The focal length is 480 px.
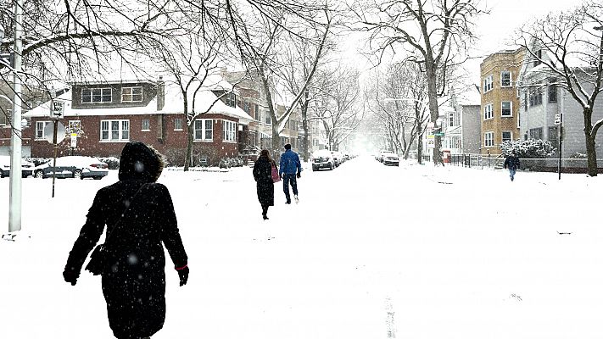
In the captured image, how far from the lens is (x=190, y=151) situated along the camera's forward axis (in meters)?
35.6

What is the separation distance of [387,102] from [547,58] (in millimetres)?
28237

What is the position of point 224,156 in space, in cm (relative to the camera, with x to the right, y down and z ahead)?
(-665, -113, 4116)

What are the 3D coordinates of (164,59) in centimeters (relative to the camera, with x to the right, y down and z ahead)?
(-270, -217, 944)

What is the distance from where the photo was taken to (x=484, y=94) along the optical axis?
50719 mm

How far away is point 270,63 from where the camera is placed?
9.32m

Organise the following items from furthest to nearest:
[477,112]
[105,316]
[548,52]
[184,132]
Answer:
[477,112]
[184,132]
[548,52]
[105,316]

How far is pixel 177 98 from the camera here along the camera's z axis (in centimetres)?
4294

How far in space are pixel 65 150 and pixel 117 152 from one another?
15.7 ft

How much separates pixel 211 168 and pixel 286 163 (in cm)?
2494

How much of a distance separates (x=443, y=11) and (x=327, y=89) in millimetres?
19197

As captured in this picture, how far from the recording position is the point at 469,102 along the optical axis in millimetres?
59938

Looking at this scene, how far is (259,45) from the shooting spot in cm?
1438

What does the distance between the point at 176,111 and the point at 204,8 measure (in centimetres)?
3498

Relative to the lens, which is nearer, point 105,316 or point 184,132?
point 105,316

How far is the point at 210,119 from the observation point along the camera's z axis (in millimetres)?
40750

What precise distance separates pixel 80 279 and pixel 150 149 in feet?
12.6

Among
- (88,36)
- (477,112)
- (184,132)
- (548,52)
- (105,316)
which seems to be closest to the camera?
(105,316)

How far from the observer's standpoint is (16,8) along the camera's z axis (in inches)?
351

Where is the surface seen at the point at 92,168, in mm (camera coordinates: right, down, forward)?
(-12573, -76, 28672)

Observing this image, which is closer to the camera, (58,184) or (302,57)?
(58,184)

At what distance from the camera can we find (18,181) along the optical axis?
391 inches

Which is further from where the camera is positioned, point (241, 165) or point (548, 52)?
point (241, 165)
